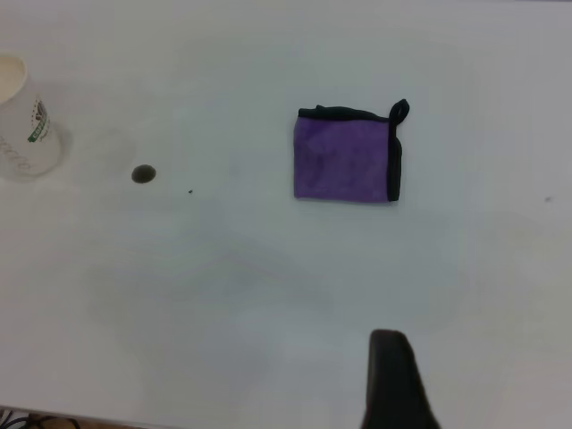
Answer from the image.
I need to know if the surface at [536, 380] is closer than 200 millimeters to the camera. no
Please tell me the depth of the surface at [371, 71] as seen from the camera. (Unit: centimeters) 66.2 centimeters
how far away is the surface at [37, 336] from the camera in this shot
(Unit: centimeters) 51.2 centimeters
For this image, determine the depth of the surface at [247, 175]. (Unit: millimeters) 593 millimeters
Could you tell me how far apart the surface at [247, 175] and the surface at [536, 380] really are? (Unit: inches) 13.3 inches
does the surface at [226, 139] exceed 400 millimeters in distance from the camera yes
